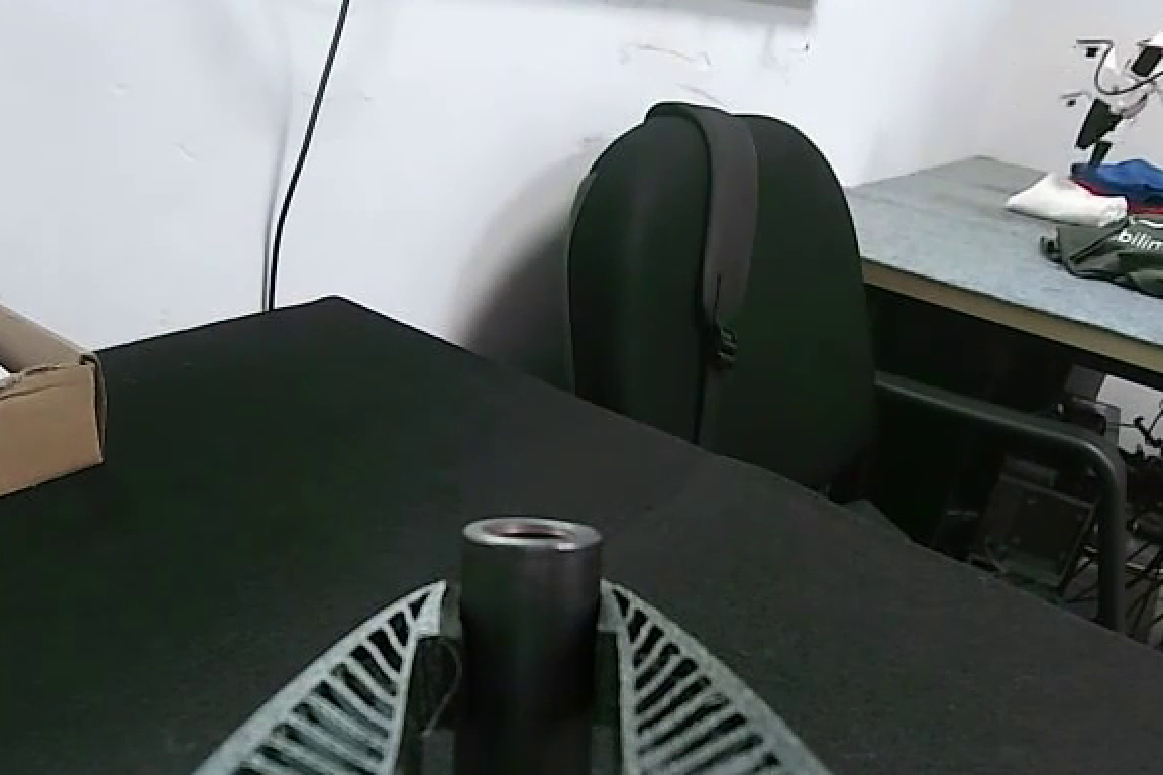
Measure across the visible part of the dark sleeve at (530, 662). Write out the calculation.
Actual span ≈ 1.8 cm
Edge pixels: (467, 662), (594, 662)
Span in the image = 594 - 467 = 127 px
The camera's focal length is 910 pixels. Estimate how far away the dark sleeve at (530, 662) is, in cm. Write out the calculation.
Depth = focal length * actual span / span in the image = 910 * 1.8 / 127 = 12.9 cm
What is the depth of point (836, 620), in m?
0.378
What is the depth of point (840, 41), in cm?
152.1
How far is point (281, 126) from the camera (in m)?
0.601
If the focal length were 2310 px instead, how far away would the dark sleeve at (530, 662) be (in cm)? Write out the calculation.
Depth = focal length * actual span / span in the image = 2310 * 1.8 / 127 = 32.7 cm
